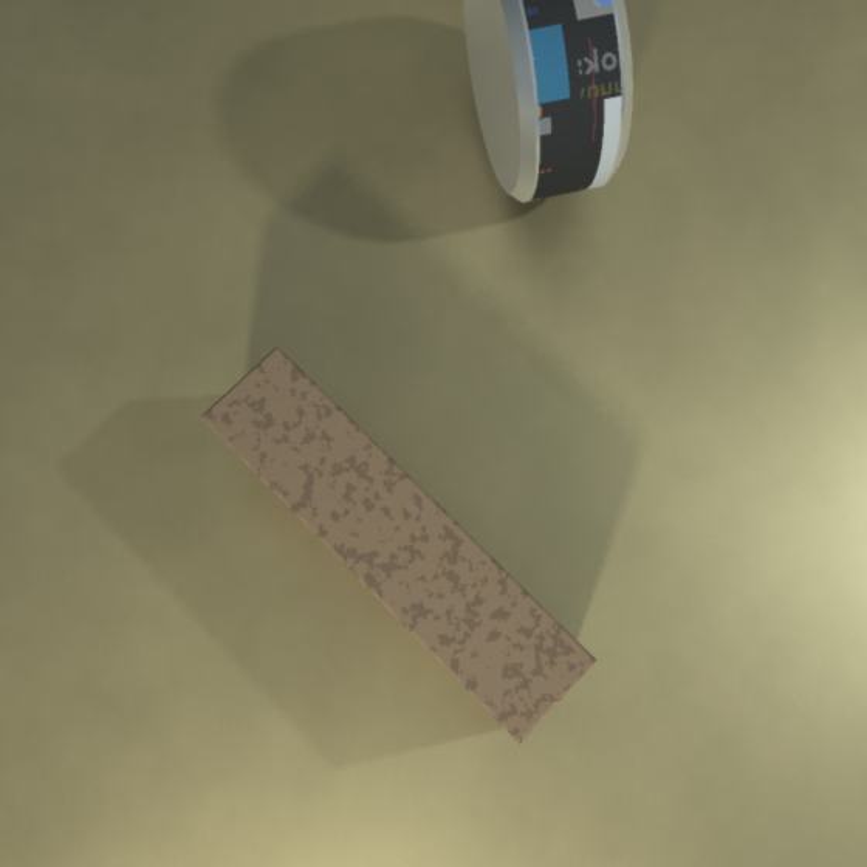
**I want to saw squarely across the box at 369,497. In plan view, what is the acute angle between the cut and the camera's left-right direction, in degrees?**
45

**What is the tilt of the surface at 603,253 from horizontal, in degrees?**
0

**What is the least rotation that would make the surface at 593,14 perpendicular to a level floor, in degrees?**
69

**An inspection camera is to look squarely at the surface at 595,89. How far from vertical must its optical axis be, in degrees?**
45

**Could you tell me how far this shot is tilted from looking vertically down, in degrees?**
13

